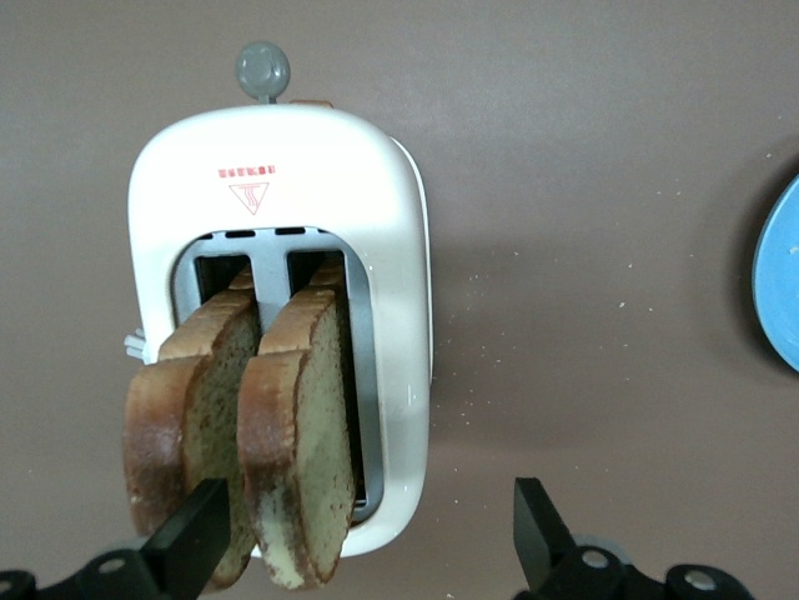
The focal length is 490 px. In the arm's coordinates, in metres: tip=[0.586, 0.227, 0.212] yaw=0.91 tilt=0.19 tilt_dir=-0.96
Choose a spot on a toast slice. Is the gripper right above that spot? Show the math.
Toast slice: at (292, 411)
Going straight down, the gripper lands at: (387, 410)
Error right in the picture ≈ -0.024 m
Error up in the picture ≈ 0.031 m
Picture right, in the arm's axes = (cos(yaw), sin(yaw)) = (cos(0.91), sin(0.91)) = (0.614, 0.790)
Picture up, in the arm's axes = (-sin(yaw), cos(yaw)) = (-0.790, 0.614)
Move = error right × picture right + error up × picture up = -0.024 × (0.614, 0.790) + 0.031 × (-0.790, 0.614) = (-0.039, 0.000) m
New position = tip + move = (0.586, 0.227) + (-0.039, 0.000) = (0.547, 0.227) m
Distance to move = √((-0.039)² + 0.000²) = 0.039 m
Lined up (within 0.02 m)? 0.039 ≥ 0.02, so no
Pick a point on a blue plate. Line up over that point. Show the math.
Blue plate: at (775, 275)
Going straight down, the gripper lands at: (387, 410)
Error right in the picture ≈ 0.268 m
Error up in the picture ≈ 0.027 m
Picture right, in the arm's axes = (cos(yaw), sin(yaw)) = (cos(0.91), sin(0.91)) = (0.614, 0.790)
Picture up, in the arm's axes = (-sin(yaw), cos(yaw)) = (-0.790, 0.614)
Move = error right × picture right + error up × picture up = 0.268 × (0.614, 0.790) + 0.027 × (-0.790, 0.614) = (0.143, 0.228) m
New position = tip + move = (0.586, 0.227) + (0.143, 0.228) = (0.729, 0.455) m
Distance to move = √(0.143² + 0.228²) = 0.269 m
Lined up already (within 0.02 m)? 0.269 ≥ 0.02, so no
